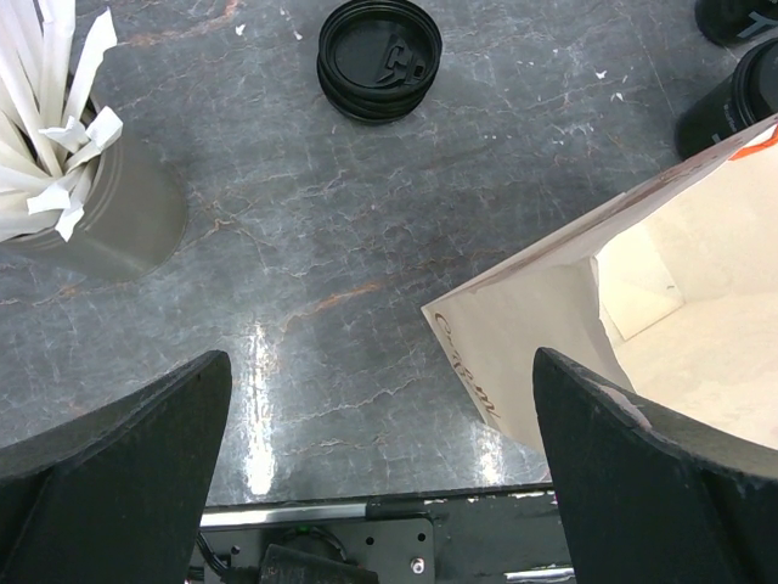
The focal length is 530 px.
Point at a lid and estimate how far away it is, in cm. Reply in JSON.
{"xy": [379, 54], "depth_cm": 40.5}
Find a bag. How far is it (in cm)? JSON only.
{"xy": [709, 291], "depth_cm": 41.6}
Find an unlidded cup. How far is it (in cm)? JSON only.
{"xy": [129, 230], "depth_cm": 32.0}
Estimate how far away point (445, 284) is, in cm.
43.4
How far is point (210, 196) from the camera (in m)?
0.418
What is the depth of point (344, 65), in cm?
40.2
